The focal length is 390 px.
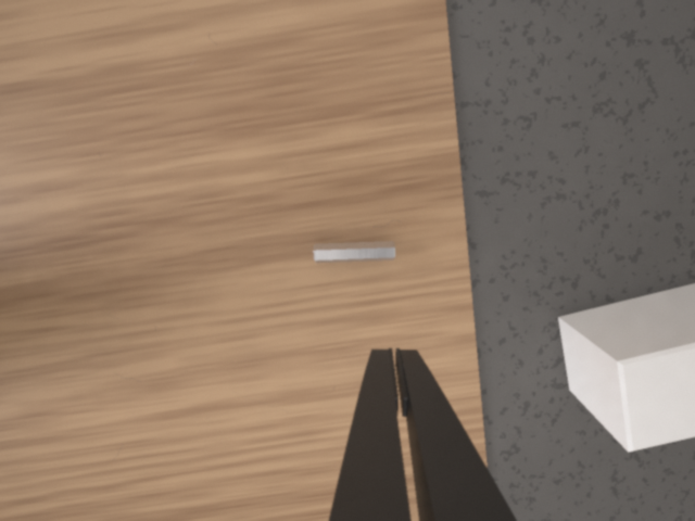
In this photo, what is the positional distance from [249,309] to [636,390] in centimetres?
16.0

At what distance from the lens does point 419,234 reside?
0.173 meters

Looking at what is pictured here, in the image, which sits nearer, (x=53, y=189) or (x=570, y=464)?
(x=53, y=189)

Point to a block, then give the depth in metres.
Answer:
(689, 363), 0.136 metres

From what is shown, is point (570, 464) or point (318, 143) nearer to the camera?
point (318, 143)

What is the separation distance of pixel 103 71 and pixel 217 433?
0.171 m

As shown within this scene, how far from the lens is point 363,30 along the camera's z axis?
15.5 centimetres

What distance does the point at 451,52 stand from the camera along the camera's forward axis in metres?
0.157

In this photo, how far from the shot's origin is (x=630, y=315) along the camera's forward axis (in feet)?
0.538

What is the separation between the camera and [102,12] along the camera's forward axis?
157 millimetres

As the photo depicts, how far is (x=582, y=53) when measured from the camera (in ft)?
0.508

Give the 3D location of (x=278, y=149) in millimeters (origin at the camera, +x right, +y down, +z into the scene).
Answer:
(-29, -47, 166)

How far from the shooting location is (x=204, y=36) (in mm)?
157

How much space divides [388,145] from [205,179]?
0.260 ft

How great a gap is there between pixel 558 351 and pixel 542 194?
0.252 feet

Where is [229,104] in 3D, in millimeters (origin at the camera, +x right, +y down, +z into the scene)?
(-48, -64, 163)

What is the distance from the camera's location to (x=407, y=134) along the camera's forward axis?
0.163 meters
